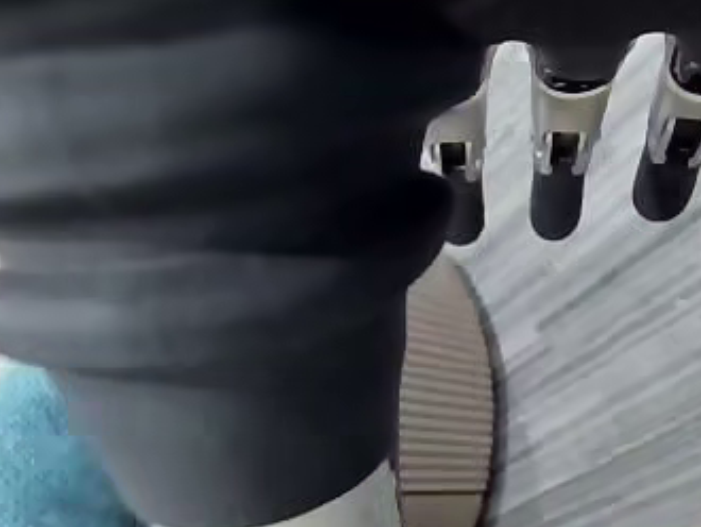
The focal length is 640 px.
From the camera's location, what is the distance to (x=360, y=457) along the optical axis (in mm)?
67

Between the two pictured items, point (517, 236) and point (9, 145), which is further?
point (517, 236)

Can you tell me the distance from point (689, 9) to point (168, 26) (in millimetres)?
64

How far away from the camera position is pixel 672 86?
0.423ft

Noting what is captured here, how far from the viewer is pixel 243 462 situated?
6.3cm

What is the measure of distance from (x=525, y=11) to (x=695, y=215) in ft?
2.265

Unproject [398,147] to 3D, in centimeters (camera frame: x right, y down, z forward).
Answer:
(0.5, -1.0, 6.0)

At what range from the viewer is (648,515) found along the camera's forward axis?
2.027 ft

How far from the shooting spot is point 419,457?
745 mm

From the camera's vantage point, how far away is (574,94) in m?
0.133

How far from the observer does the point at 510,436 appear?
2.611ft

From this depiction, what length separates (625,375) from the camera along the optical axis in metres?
0.684

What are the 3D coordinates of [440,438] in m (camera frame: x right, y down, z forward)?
(0.111, 0.217, 0.768)

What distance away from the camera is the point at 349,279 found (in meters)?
0.059

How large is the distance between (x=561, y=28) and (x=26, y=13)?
57 millimetres

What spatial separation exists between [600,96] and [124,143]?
114 mm

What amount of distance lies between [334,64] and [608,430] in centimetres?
72.4

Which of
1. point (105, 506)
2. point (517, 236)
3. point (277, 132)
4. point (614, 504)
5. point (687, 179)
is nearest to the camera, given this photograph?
point (277, 132)

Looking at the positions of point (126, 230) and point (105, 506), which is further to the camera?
point (105, 506)

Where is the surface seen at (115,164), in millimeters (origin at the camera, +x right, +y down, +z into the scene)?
(-17, -7, 53)

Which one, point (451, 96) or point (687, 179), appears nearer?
point (451, 96)

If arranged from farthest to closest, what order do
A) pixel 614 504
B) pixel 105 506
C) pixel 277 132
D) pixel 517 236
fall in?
1. pixel 517 236
2. pixel 614 504
3. pixel 105 506
4. pixel 277 132
